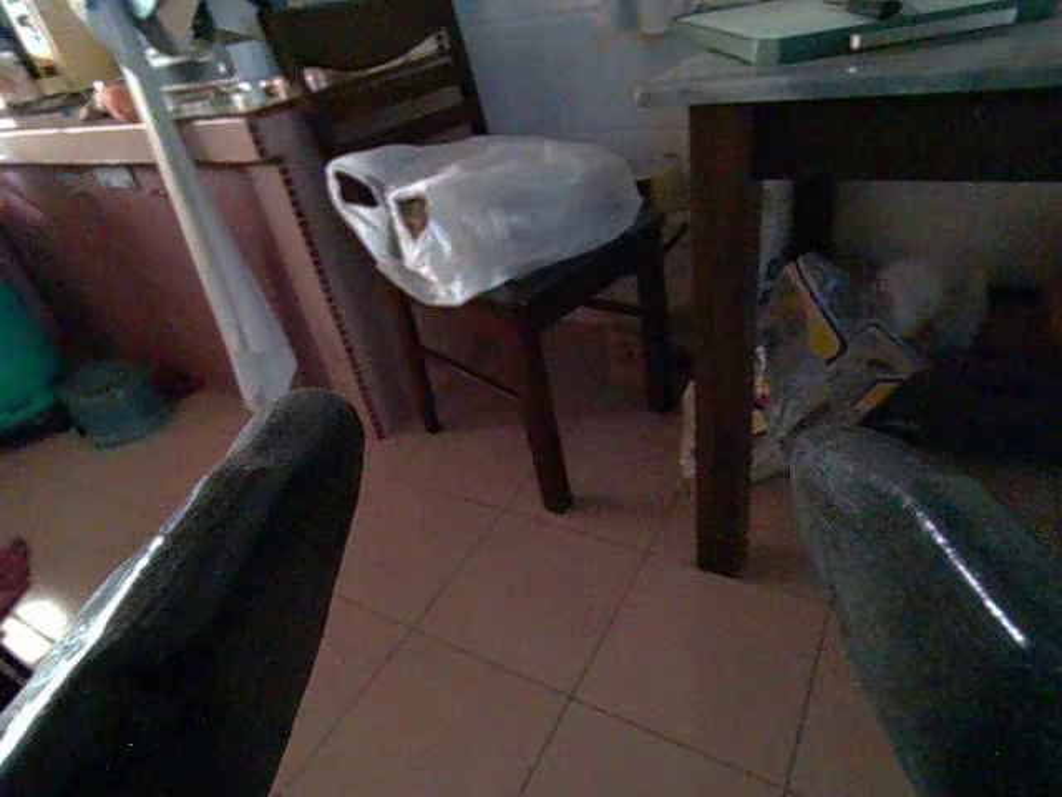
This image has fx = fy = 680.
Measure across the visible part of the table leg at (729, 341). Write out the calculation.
Actual span ~ 6.6 cm
Endpoints: (696, 341), (754, 341)
Span in pixels = 754 - 696 = 58 px
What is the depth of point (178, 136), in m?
1.166
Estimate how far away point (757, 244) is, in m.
0.730
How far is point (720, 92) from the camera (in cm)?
61.9
